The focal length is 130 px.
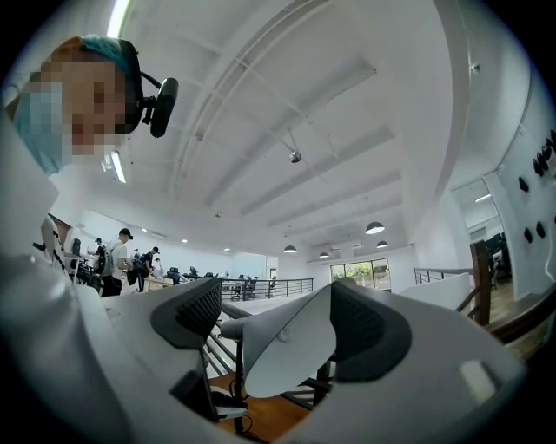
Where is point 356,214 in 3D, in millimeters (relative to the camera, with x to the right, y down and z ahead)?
(3122, -145, 4542)

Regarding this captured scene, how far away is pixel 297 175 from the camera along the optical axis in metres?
3.40

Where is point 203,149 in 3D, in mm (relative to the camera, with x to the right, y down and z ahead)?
(-1591, -1547, 2542)

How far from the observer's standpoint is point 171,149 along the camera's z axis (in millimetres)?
2379

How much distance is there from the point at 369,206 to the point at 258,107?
4627 mm

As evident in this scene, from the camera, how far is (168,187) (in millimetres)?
3563

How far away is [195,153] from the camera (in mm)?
2486

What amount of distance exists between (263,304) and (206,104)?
6130 millimetres

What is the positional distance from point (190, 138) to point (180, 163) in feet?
3.20

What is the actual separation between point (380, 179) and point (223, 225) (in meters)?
5.59

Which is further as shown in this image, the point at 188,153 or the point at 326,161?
the point at 326,161

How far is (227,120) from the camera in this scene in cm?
199.9

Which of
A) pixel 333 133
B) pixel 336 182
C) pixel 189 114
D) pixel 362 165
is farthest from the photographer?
pixel 336 182

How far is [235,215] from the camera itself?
201.78 inches

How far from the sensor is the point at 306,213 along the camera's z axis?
4.71 meters

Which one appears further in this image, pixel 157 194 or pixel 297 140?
pixel 157 194

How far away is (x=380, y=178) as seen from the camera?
3.10 meters

